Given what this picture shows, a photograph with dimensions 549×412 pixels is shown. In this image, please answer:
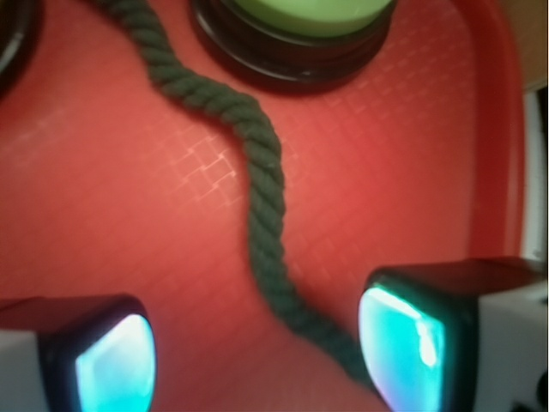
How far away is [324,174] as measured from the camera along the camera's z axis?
0.390 ft

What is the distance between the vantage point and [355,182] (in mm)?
121

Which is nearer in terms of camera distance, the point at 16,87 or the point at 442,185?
the point at 16,87

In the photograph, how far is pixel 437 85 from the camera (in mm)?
130

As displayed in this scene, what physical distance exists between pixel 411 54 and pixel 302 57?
0.066 metres

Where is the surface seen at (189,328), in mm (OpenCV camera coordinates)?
(-27, 45, 106)

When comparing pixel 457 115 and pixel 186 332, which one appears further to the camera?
pixel 457 115

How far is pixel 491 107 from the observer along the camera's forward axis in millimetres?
126

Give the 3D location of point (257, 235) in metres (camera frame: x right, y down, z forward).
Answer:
(-0.001, 0.009, 0.097)

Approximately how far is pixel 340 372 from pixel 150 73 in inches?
5.59

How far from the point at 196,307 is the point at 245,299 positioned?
1.9cm

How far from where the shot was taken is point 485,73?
0.129m

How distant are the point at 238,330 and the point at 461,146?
0.432ft

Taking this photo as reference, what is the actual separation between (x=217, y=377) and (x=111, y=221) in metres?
0.072

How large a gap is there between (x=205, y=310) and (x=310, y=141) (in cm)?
8.0

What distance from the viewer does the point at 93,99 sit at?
0.350 feet

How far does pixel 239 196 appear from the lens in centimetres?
11.3

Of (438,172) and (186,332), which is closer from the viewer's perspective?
(186,332)

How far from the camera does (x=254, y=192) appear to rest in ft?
0.321

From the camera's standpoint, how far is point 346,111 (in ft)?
0.402

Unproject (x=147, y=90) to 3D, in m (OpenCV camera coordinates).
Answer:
(-0.045, -0.047, 0.110)
